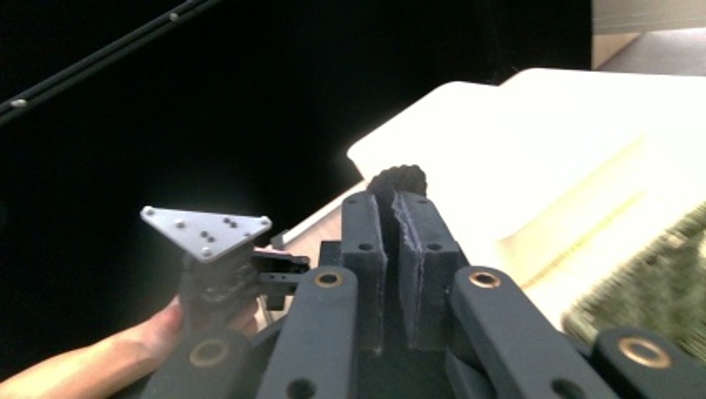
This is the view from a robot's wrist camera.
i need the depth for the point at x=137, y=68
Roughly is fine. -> 41in.
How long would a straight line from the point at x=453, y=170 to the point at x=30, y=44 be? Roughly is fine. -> 45in.
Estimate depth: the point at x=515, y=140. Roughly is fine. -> 17in.
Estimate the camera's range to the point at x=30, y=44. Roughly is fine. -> 37in.
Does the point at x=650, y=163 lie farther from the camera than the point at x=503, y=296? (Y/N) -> Y.
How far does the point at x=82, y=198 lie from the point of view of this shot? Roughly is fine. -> 43in.
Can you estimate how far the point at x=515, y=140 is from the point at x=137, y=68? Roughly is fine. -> 42in.
